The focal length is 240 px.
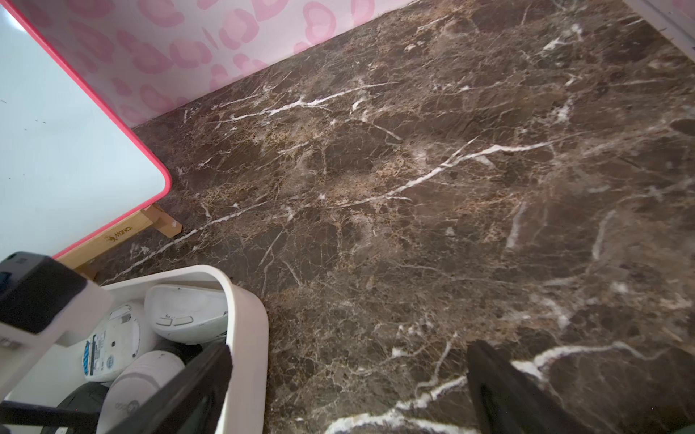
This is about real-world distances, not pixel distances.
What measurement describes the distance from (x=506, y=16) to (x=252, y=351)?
44.5cm

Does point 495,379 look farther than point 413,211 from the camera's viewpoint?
No

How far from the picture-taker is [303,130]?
33.8 centimetres

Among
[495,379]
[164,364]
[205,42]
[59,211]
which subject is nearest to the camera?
[495,379]

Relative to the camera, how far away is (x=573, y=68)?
0.24 meters

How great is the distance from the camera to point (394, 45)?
1.145ft

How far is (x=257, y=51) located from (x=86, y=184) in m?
0.34

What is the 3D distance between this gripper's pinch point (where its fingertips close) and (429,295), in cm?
12.8

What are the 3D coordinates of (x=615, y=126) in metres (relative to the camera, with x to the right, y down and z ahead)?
(0.234, -0.073, 0.209)

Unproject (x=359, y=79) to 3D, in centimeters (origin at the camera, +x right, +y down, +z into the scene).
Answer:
(2.2, -18.3, 34.4)

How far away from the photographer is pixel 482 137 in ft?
0.80

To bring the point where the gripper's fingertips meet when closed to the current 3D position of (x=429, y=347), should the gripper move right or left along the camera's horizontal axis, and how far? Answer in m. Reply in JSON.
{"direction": "right", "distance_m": 0.065}

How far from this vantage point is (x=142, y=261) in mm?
336

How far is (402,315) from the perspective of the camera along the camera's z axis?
203 millimetres

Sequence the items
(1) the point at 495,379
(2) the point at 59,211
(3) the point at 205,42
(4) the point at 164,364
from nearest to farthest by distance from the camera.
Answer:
(1) the point at 495,379 < (4) the point at 164,364 < (2) the point at 59,211 < (3) the point at 205,42

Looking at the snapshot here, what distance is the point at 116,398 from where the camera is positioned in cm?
18.9

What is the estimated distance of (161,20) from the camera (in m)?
0.41

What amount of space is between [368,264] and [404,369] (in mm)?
83

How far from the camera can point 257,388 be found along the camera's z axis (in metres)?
0.19

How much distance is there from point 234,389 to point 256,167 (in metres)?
0.25

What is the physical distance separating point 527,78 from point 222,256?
0.39 m

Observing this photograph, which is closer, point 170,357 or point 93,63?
point 170,357

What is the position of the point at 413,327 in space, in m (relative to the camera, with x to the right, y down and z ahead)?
(0.056, 0.083, 0.197)

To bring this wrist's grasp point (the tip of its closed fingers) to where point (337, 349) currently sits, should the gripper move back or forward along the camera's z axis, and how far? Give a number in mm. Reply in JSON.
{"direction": "forward", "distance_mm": 113}

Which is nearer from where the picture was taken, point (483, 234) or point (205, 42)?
point (483, 234)

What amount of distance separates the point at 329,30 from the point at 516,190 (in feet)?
1.34

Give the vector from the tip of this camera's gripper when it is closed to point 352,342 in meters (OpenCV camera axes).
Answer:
(0.006, 0.048, 0.112)
